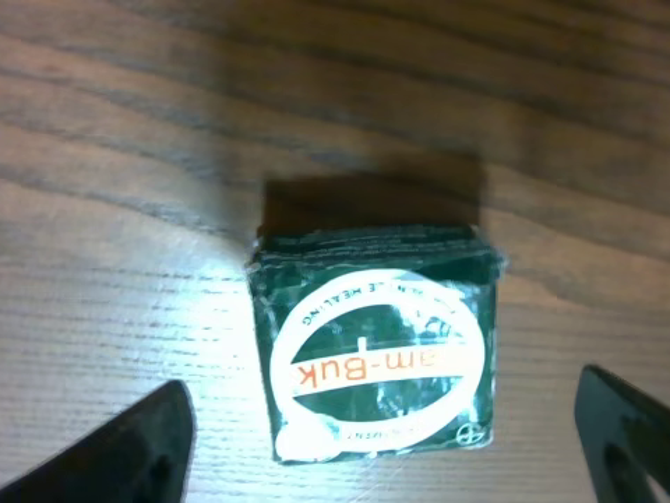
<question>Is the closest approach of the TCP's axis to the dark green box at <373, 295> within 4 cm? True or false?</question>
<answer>True</answer>
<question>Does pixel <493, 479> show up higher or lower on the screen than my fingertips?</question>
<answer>Lower</answer>
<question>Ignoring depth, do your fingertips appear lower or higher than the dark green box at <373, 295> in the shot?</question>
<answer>Lower</answer>
